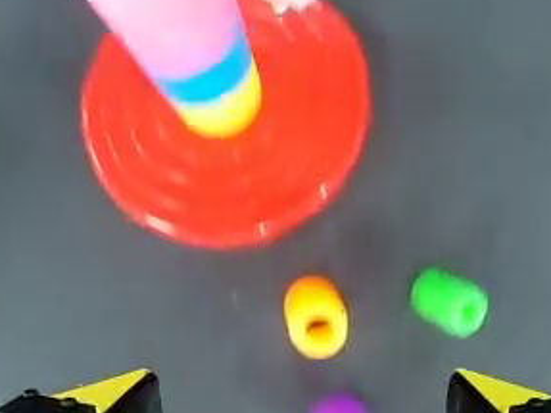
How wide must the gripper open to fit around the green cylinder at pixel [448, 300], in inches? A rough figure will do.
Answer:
1
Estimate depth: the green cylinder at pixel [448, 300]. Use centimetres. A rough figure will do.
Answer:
20
